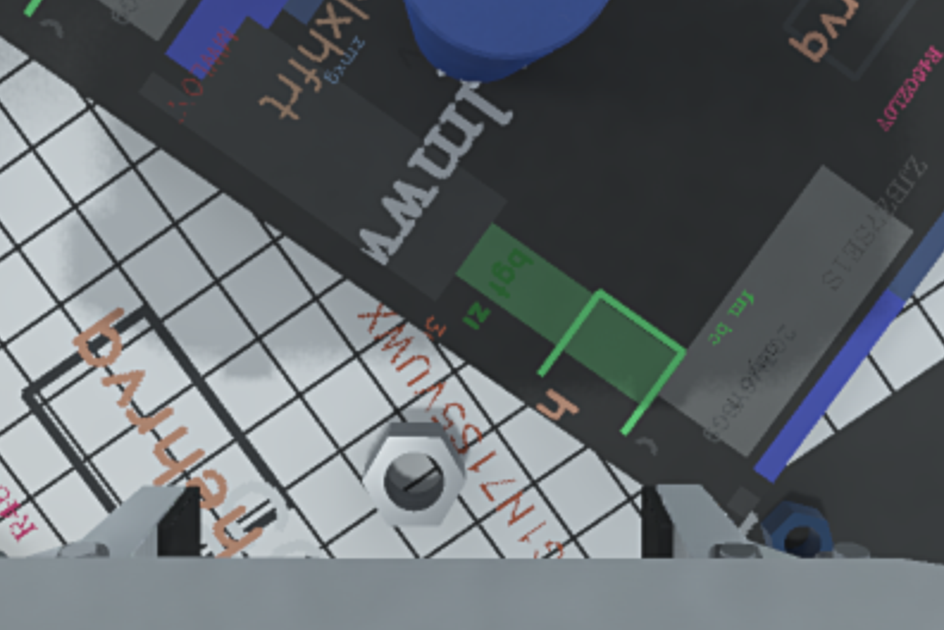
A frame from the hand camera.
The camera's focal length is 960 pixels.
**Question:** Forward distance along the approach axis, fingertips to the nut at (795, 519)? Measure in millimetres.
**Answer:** Close to 49 millimetres.

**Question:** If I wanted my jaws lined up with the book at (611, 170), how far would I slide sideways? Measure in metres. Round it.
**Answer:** Roughly 0.04 metres right.

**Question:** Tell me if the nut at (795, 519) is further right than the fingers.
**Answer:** Yep

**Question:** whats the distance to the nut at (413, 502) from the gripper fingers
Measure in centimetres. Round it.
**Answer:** roughly 5 centimetres

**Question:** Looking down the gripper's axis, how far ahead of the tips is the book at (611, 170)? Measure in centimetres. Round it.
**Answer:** About 4 centimetres.

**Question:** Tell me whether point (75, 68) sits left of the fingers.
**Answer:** Yep

